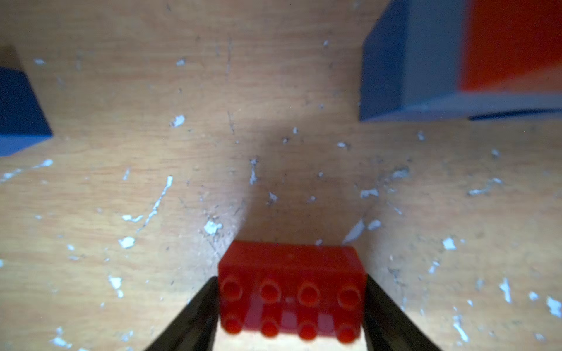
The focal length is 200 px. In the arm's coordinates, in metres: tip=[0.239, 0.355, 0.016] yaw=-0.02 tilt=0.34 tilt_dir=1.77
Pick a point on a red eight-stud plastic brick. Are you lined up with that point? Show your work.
Red eight-stud plastic brick: at (293, 289)
Spot straight below the gripper: (285, 286)
Error right in the picture ≈ 0.005 m
Error up in the picture ≈ 0.011 m
Picture right, in the arm's axes = (cos(yaw), sin(yaw)) = (cos(-0.02), sin(-0.02)) = (1.000, -0.020)
Picture up, in the arm's axes = (-sin(yaw), cos(yaw)) = (0.020, 1.000)
Move = error right · picture right + error up · picture up = 0.005 · (1.000, -0.020) + 0.011 · (0.020, 1.000) = (0.005, 0.011) m
Goal = tip + move = (0.239, 0.355) + (0.005, 0.011) = (0.244, 0.366) m
Distance to move = √(0.005² + 0.011²) = 0.012 m
Lined up (within 0.02 m)? 0.012 < 0.02, so yes
